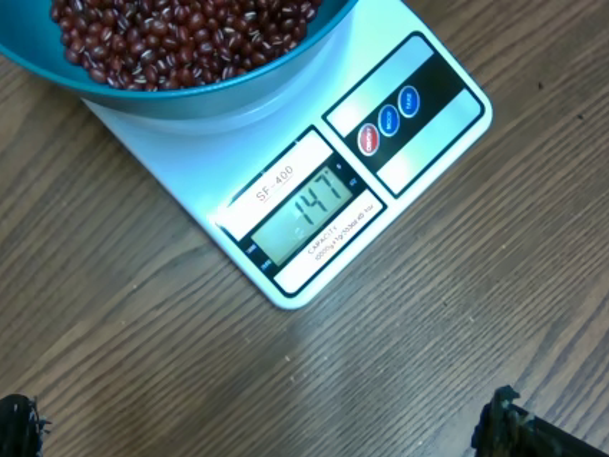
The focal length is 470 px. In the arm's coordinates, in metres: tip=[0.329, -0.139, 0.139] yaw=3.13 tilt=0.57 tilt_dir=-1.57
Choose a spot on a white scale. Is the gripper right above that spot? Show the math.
White scale: at (234, 158)
Where the gripper would land: (265, 356)
Error right in the picture: about -0.016 m
Error up in the picture: about 0.097 m
Picture right, in the arm's axes = (cos(yaw), sin(yaw)) = (cos(3.13), sin(3.13)) = (-1.000, 0.012)
Picture up, in the arm's axes = (-sin(yaw), cos(yaw)) = (-0.012, -1.000)
Move = error right * picture right + error up * picture up = -0.016 * (-1.000, 0.012) + 0.097 * (-0.012, -1.000) = (0.015, -0.097) m
Goal = tip + move = (0.329, -0.139) + (0.015, -0.097) = (0.344, -0.236) m
Distance to move = sqrt(0.015^2 + (-0.097)^2) = 0.098 m
Lined up (within 0.02 m)? 0.098 >= 0.02, so no
